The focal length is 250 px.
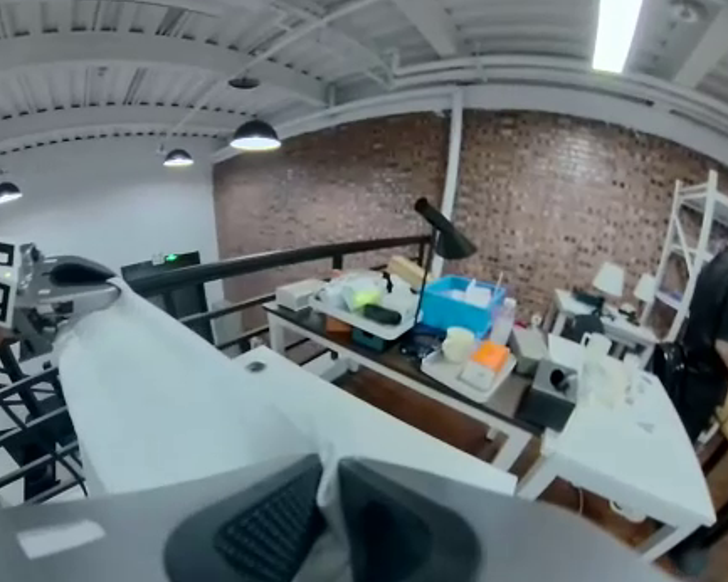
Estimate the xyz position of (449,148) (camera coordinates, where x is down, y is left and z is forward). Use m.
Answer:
(-1.446, -0.880, 2.449)

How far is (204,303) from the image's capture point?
588.3cm

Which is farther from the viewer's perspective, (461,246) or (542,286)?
(542,286)

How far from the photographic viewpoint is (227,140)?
5161mm

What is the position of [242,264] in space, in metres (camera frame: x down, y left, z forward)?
(-0.134, 0.557, 1.103)

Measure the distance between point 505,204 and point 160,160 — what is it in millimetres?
6289

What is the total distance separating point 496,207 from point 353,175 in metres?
1.819

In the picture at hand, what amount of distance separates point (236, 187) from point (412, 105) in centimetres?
402.6

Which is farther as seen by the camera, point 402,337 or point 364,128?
point 364,128

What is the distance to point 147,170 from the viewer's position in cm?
407.5

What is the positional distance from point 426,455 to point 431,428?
1198 millimetres

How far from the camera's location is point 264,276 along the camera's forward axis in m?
4.945

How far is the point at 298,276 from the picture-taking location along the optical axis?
14.243 ft

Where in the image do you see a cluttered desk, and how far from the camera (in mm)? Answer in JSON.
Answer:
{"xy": [459, 337], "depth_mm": 781}

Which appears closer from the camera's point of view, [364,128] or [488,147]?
[488,147]

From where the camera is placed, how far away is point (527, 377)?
75.1cm

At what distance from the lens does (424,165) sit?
109.14 inches

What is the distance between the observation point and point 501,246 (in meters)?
2.458
